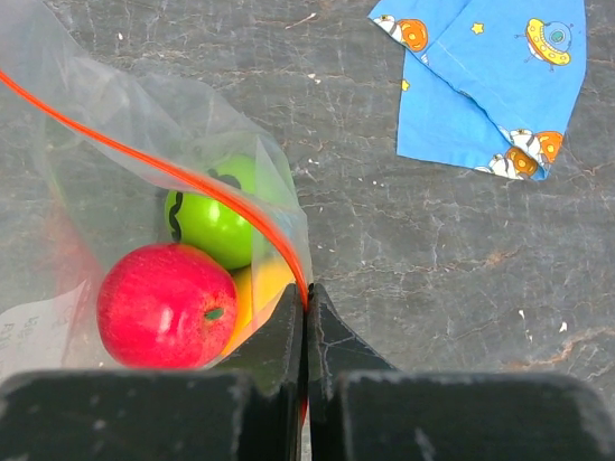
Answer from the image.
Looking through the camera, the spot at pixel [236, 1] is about 38.7cm away.
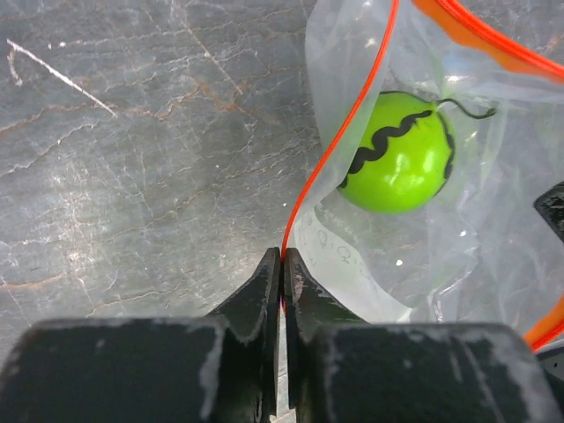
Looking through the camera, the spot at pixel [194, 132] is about 24.8cm away.
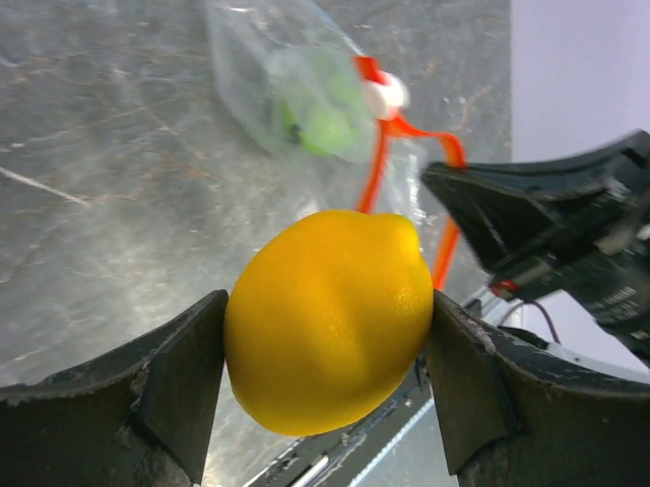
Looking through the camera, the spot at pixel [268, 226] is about 36.1cm away.
